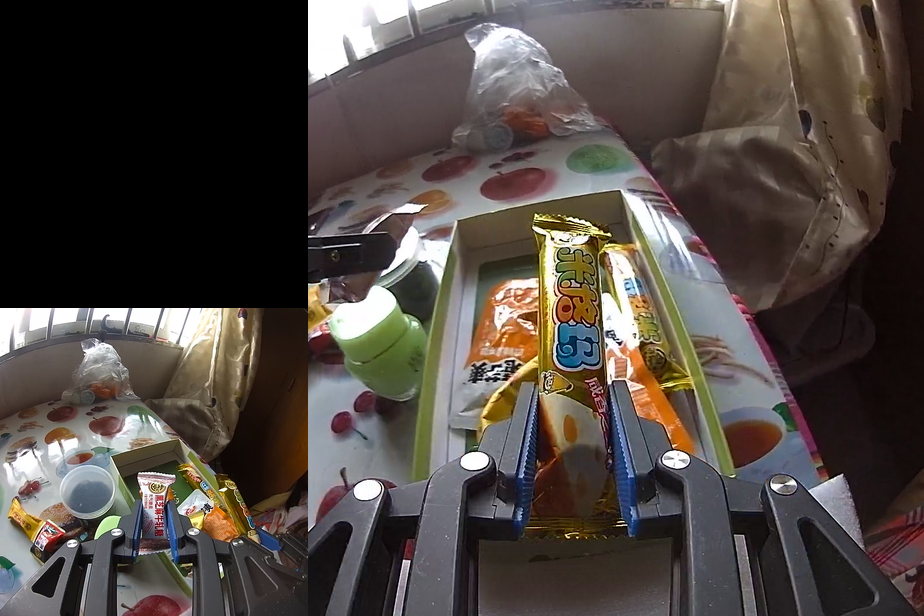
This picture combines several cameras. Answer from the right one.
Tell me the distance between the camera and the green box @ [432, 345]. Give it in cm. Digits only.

19.5

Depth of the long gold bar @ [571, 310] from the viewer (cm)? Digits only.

12.6

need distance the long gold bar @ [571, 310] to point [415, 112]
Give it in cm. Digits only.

62.4

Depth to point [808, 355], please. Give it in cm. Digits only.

58.6

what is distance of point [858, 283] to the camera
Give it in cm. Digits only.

56.8

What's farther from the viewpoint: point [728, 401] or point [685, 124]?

point [685, 124]

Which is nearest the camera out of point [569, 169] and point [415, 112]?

point [569, 169]

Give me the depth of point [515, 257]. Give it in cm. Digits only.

29.2

